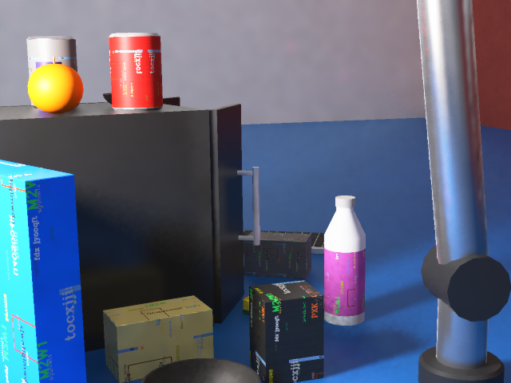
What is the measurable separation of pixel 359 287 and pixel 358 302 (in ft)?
0.074

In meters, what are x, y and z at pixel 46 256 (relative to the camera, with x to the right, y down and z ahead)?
(-0.212, 0.066, 0.737)

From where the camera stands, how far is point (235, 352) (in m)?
1.004

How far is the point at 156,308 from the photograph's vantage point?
3.146ft

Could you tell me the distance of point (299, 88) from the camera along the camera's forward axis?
4.519 metres

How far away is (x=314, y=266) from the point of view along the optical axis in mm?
1408

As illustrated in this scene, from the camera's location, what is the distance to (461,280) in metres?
0.821

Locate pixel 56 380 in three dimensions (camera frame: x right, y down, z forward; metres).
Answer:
(-0.210, 0.199, 0.762)

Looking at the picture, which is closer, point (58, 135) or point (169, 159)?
point (58, 135)

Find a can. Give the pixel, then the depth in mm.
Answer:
(136, 71), 1025 mm

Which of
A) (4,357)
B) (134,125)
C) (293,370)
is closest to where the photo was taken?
(4,357)

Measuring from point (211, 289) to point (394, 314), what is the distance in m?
0.294

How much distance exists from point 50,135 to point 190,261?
0.275 metres

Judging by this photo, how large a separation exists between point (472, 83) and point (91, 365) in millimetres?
602

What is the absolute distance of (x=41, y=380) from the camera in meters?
0.749

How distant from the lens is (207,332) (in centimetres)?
95.5

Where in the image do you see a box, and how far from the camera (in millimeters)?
(287, 332), 892 millimeters

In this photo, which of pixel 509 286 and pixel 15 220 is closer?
pixel 15 220

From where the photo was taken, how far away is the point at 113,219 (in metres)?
1.002
